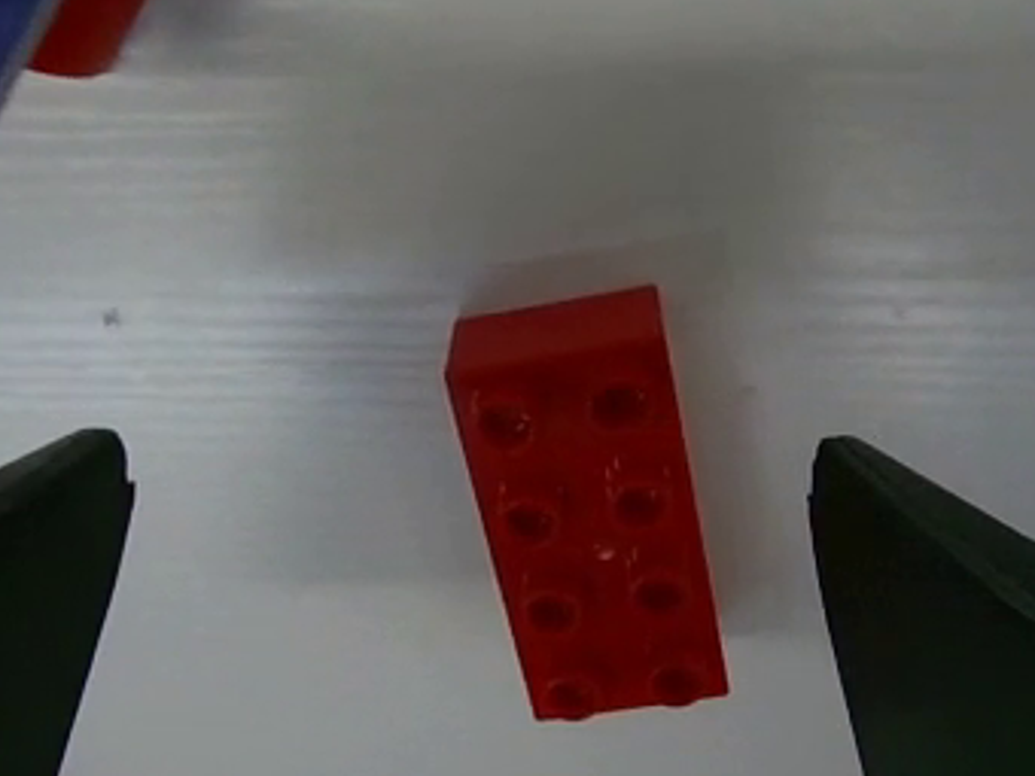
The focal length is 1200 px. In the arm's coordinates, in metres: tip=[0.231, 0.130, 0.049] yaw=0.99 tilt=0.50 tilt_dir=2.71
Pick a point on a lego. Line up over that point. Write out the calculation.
Lego: pixel (561, 391)
Spot straight below the gripper: (481, 391)
Offset right in the picture ≈ 0.011 m
Offset up in the picture ≈ 0.000 m
Picture right, in the arm's axes = (cos(yaw), sin(yaw)) = (cos(0.99), sin(0.99)) = (0.549, 0.836)
Picture up, in the arm's axes = (-sin(yaw), cos(yaw)) = (-0.836, 0.549)
Move = offset right × picture right + offset up × picture up = 0.011 × (0.549, 0.836) + 0.000 × (-0.836, 0.549) = (0.006, 0.009) m
Goal = tip + move = (0.231, 0.130) + (0.006, 0.009) = (0.237, 0.139) m
Length of the move = √(0.006² + 0.009²) = 0.011 m
Lined up before the move (within 0.02 m)? 0.011 < 0.02, so yes
